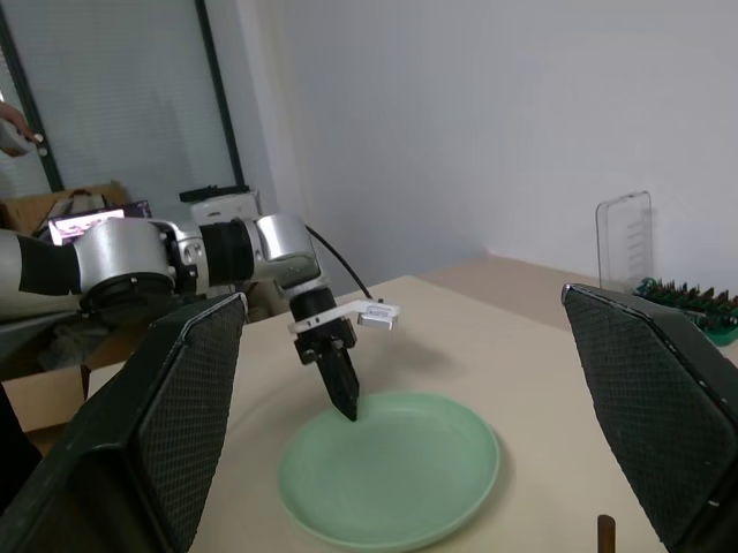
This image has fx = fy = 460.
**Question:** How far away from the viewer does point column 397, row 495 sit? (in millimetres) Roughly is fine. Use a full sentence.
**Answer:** Looking through the camera, point column 397, row 495 is about 361 millimetres away.

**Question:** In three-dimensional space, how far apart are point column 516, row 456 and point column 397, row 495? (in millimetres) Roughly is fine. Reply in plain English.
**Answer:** Straight-line distance, point column 516, row 456 to point column 397, row 495: 109 millimetres.

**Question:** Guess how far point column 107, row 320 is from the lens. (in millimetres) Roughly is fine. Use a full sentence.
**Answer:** The distance from the camera to point column 107, row 320 is 361 millimetres.

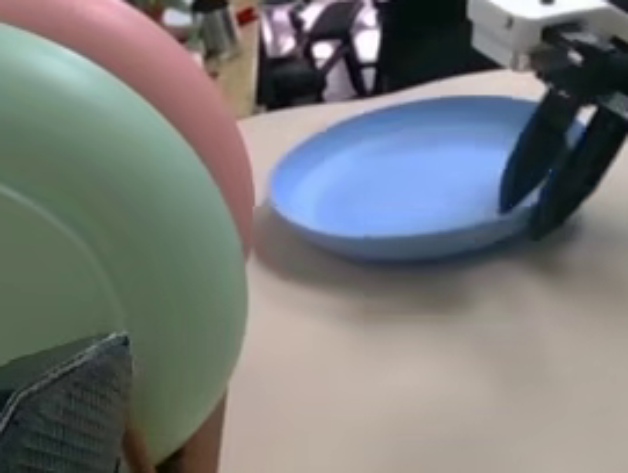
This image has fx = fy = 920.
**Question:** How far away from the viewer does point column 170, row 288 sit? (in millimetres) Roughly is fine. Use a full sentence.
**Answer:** Looking through the camera, point column 170, row 288 is about 277 millimetres away.

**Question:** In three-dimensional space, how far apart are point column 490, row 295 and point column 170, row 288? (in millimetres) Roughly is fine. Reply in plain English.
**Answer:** Straight-line distance, point column 490, row 295 to point column 170, row 288: 210 millimetres.

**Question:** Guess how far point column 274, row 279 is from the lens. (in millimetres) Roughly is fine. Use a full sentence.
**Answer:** The distance from the camera to point column 274, row 279 is 495 millimetres.

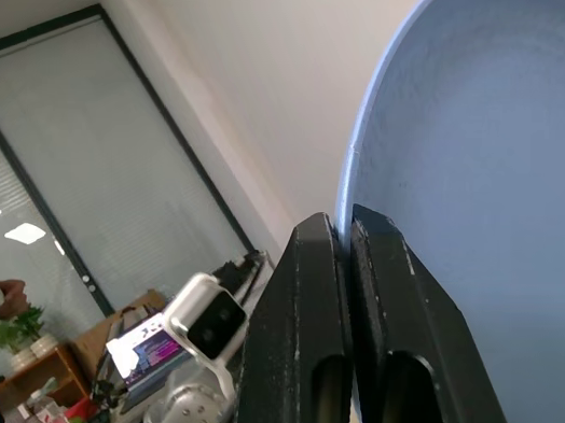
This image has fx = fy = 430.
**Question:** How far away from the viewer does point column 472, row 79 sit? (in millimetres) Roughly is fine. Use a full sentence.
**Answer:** Looking through the camera, point column 472, row 79 is about 131 millimetres away.

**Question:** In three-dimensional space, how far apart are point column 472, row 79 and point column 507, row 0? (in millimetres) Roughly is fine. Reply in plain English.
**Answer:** Straight-line distance, point column 472, row 79 to point column 507, row 0: 26 millimetres.

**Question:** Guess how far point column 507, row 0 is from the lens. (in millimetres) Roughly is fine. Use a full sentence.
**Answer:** The distance from the camera to point column 507, row 0 is 126 millimetres.

